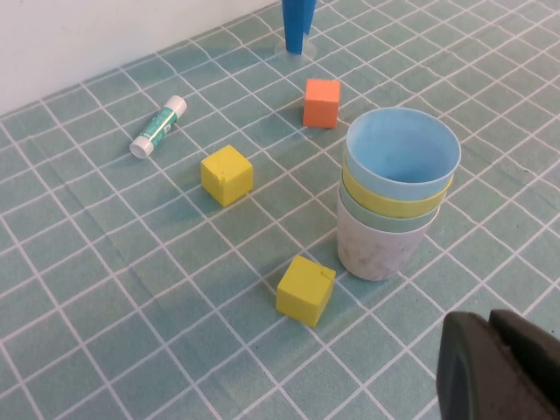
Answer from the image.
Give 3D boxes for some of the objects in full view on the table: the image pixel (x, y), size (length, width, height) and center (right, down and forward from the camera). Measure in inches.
yellow cube: [304, 292]; [1.5, 1.4, 1.4]; [0.8, 2.7, 16.5] in
yellow cube: [226, 173]; [1.5, 1.4, 1.5]; [-2.0, -1.1, 19.5] in
green and white tube: [175, 107]; [3.3, 0.8, 0.8]; [-4.8, -3.2, 21.6] in

